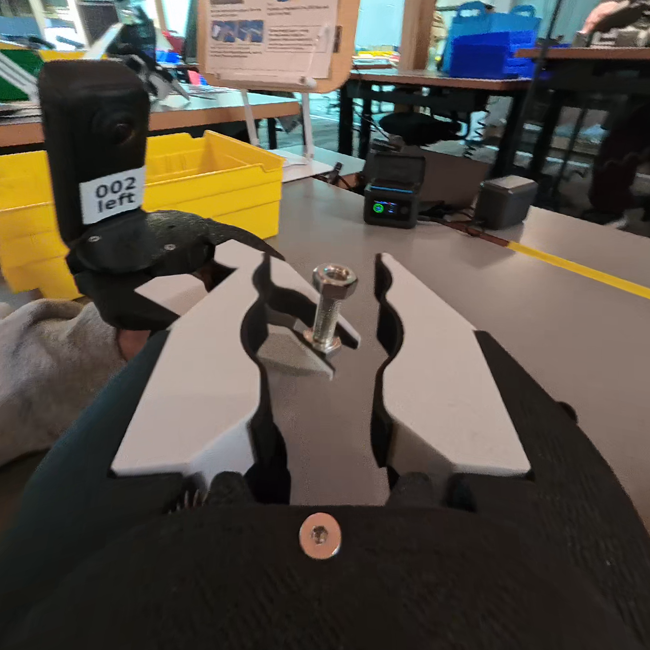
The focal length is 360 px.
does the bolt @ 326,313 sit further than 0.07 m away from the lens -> Yes
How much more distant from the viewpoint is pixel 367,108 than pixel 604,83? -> 1.12 m
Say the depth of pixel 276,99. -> 0.85 m
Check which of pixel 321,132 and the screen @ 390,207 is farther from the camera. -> Pixel 321,132
